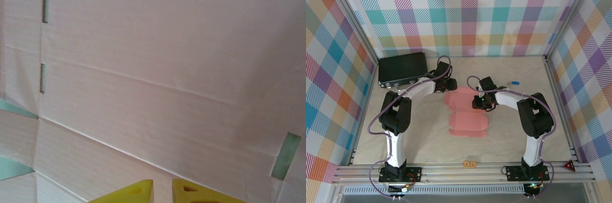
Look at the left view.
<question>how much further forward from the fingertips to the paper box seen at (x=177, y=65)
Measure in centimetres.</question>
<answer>2.9 centimetres</answer>
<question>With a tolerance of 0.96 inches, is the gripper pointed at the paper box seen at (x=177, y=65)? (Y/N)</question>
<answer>N</answer>
